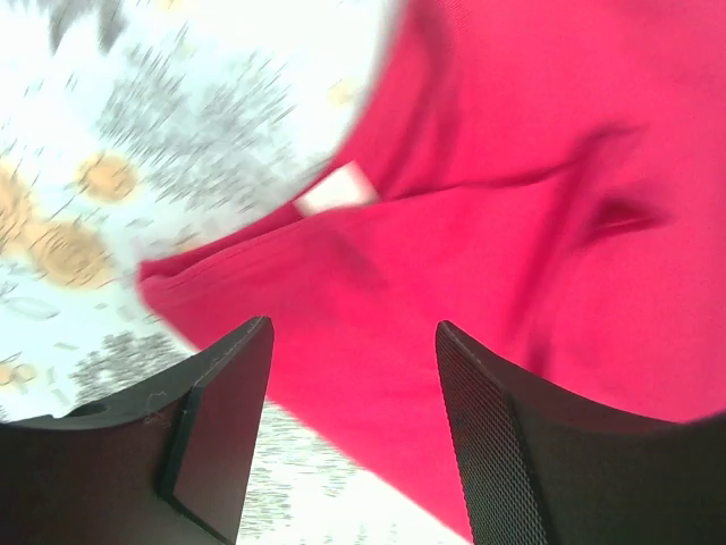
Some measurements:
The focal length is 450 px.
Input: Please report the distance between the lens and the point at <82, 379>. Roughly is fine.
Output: ~21cm.
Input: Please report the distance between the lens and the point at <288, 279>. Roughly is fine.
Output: ~21cm.
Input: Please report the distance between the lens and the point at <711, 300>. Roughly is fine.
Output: ~25cm.
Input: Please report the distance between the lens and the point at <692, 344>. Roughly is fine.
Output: ~26cm.
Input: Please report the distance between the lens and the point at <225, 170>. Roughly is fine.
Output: ~20cm.
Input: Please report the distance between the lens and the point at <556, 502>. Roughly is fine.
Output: ~6cm.
